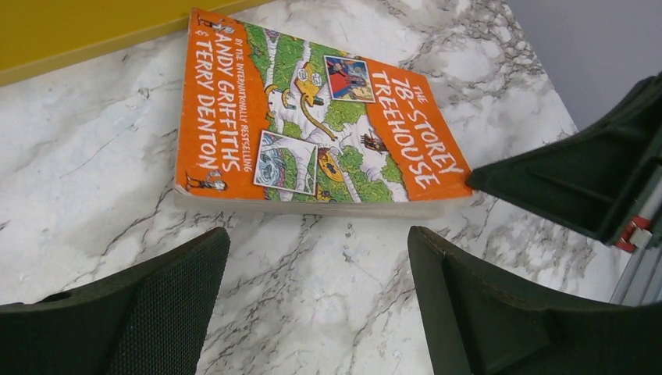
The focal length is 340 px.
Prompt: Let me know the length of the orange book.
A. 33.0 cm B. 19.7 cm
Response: B.

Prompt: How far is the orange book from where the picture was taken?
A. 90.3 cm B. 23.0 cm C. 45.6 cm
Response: B.

